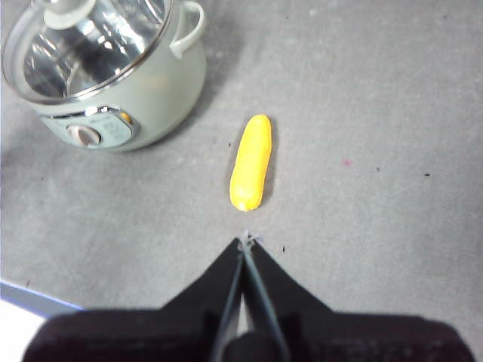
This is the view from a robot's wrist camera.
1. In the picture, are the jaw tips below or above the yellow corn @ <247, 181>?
below
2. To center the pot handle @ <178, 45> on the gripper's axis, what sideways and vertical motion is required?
left 8.2 cm / up 7.4 cm
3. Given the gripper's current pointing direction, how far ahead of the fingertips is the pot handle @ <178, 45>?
roughly 33.2 cm
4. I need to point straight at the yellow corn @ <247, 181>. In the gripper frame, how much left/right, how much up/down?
left 0.1 cm / down 7.7 cm
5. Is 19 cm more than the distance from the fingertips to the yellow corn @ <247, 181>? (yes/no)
no
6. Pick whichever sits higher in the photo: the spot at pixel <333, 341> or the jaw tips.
the jaw tips
